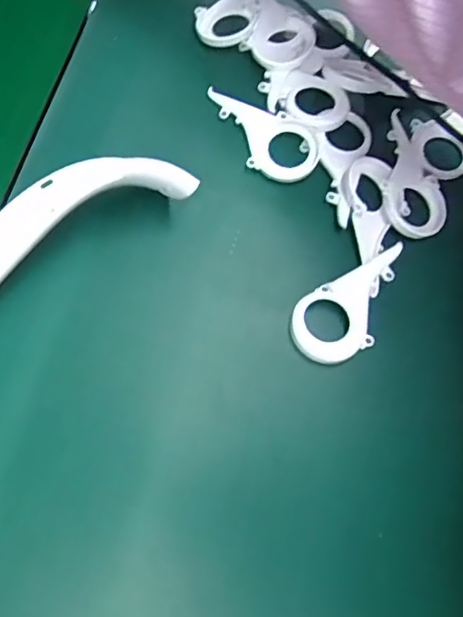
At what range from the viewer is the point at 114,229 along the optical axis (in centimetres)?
35.6

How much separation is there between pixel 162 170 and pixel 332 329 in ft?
0.463

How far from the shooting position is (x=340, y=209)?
1.256 feet

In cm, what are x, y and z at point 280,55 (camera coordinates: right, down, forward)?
(3.4, -18.9, 41.9)

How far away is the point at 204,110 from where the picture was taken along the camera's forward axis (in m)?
0.407

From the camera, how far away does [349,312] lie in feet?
1.184

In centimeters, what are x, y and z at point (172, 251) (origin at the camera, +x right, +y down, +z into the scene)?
(-4.1, -3.9, 37.1)

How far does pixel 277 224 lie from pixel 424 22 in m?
0.143

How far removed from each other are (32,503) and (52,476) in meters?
0.024

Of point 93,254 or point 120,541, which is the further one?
point 120,541

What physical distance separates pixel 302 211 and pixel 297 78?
10.3 cm

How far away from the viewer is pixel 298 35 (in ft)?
1.379

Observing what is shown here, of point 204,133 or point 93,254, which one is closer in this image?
point 93,254

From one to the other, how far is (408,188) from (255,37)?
15.9cm

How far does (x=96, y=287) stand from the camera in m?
0.368

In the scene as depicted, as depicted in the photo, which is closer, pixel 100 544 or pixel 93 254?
pixel 93 254

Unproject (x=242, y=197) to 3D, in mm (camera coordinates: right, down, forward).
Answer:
(6, -76, 384)

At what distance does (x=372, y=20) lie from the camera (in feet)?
1.087

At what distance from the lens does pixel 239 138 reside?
1.309ft

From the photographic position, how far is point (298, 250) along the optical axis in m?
0.382

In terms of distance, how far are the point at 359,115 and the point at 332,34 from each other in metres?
0.069
